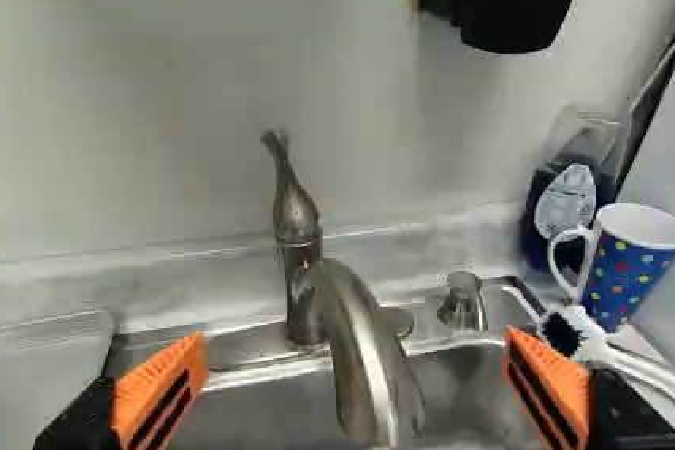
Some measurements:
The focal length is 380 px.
The maximum extent of the dotted mug is roughly 0.135 meters.
Straight-line distance, the faucet located at column 333, row 308 to the dotted mug located at column 637, row 240: 0.372 meters.
Comparing the dotted mug with the faucet located at column 333, row 308, the nearer to the camera is the faucet.
